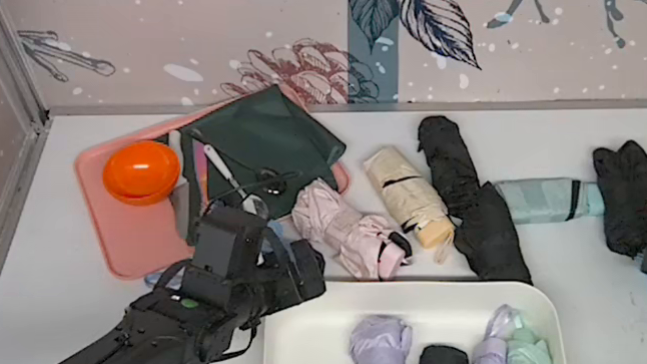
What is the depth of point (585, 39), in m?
1.208
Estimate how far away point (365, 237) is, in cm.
99.8
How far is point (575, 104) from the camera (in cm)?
126.9
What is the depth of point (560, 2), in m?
1.153
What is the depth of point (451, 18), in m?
1.176
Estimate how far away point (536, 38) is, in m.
1.205
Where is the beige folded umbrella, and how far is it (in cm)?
(404, 194), 107.0 cm
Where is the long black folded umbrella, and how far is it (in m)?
(486, 238), 1.010 m
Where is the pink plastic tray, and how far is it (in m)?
(130, 237), 1.076 m
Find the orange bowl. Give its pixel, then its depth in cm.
(143, 173), 110.3 cm
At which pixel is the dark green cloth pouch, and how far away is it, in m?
(266, 132), 1.196 m
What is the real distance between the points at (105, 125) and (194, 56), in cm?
19.1
